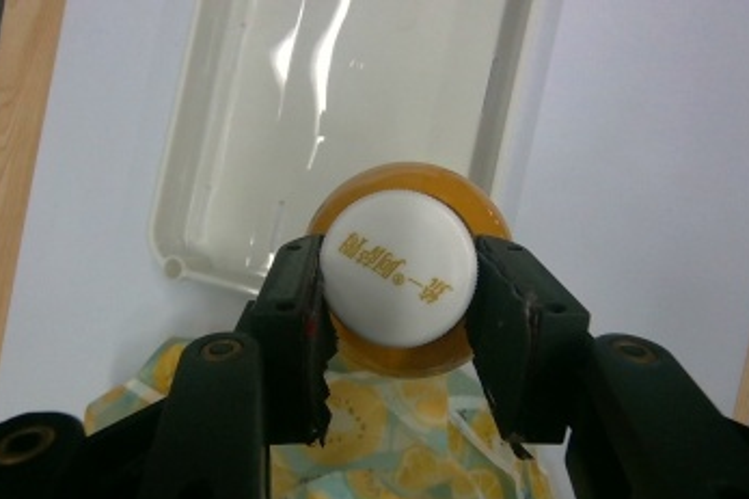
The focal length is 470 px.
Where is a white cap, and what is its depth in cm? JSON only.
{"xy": [398, 255], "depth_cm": 9.4}
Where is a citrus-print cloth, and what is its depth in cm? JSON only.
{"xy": [415, 459], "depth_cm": 24.0}
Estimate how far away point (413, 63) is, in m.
0.305
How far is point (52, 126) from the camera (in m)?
0.352
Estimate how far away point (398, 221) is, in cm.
9.4
